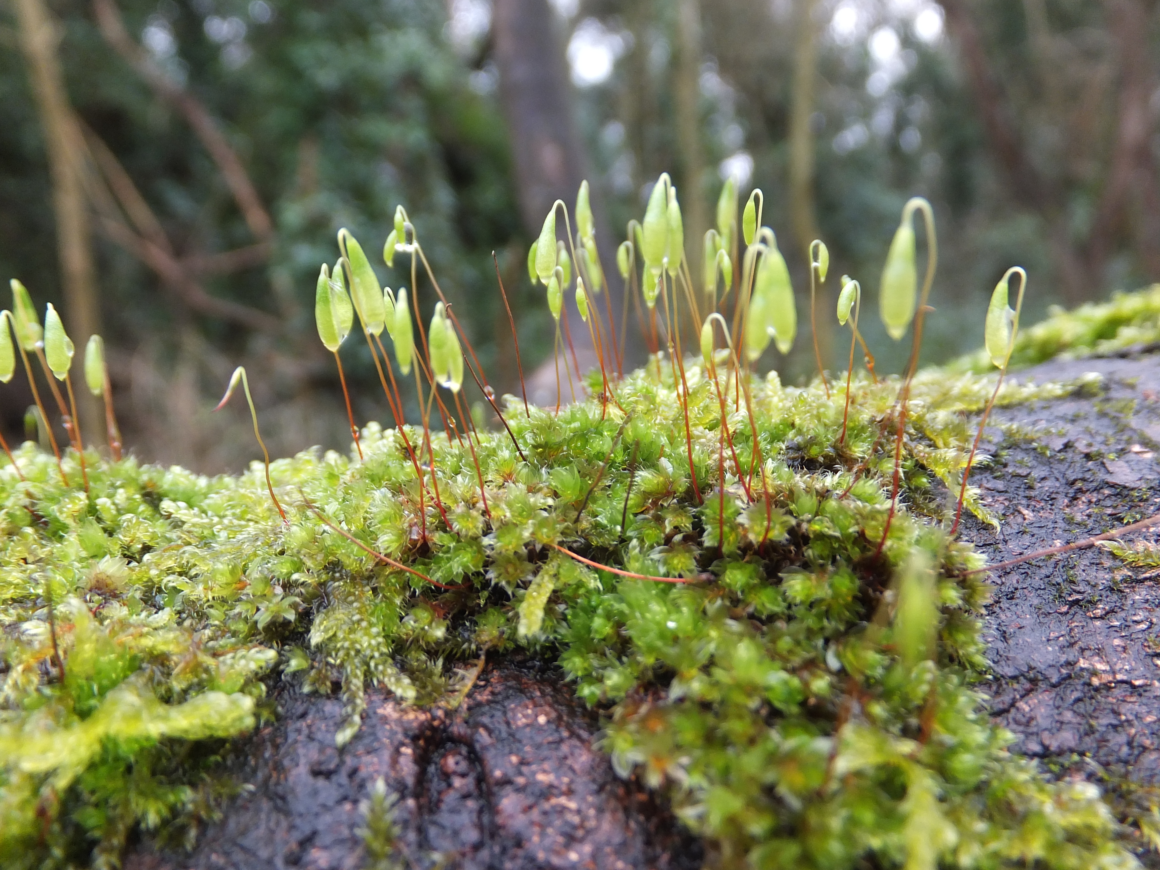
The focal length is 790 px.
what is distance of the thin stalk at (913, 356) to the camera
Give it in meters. 0.03
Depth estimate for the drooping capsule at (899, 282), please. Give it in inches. 1
